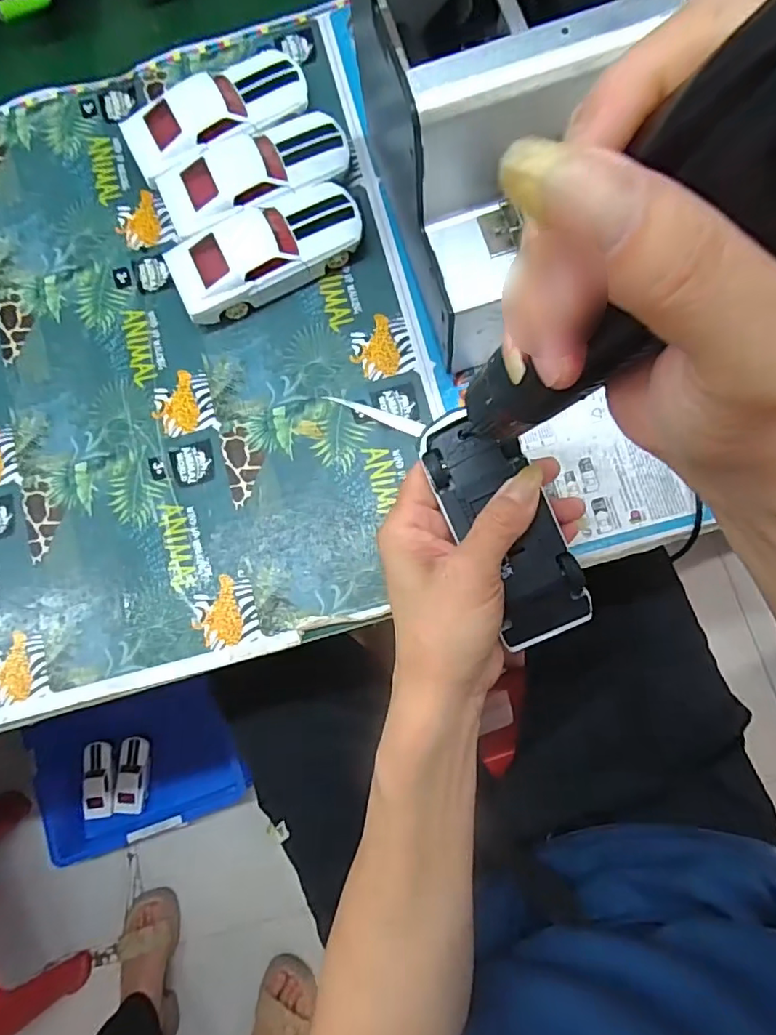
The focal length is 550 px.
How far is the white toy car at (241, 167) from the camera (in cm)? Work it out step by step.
Edges: (164, 204), (345, 135)
True size: about 13.3 cm
Size in pixels = sqrt((345 - 164)^2 + (204 - 135)^2) = 194 px
Distance = focal length * true size / size in pixels = 550 * 13.3 / 194 = 37.7 cm
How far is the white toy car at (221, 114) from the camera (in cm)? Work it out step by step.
Edges: (128, 149), (301, 69)
True size: about 13.3 cm
Size in pixels = sqrt((301 - 128)^2 + (149 - 69)^2) = 191 px
Distance = focal length * true size / size in pixels = 550 * 13.3 / 191 = 38.3 cm
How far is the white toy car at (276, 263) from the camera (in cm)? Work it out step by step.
Edges: (179, 296), (357, 203)
True size: about 13.4 cm
Size in pixels = sqrt((357 - 179)^2 + (296 - 203)^2) = 201 px
Distance = focal length * true size / size in pixels = 550 * 13.4 / 201 = 36.7 cm
